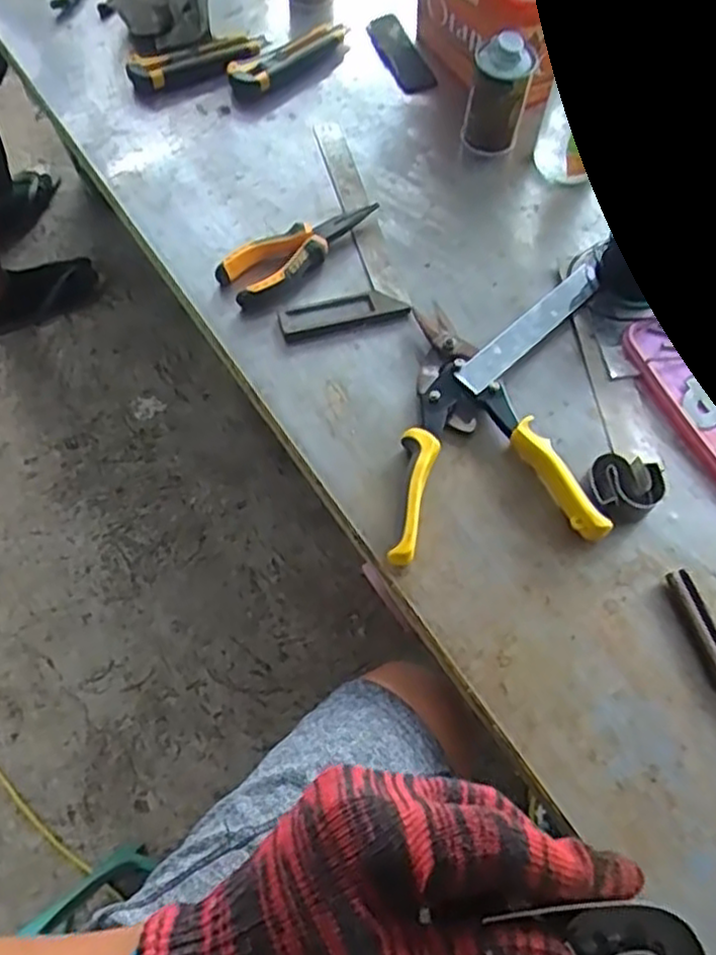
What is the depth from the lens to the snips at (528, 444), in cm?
57.7
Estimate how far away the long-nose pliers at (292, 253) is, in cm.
65.7
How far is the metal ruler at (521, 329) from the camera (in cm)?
62.6
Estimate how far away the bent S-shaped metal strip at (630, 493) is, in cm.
55.0
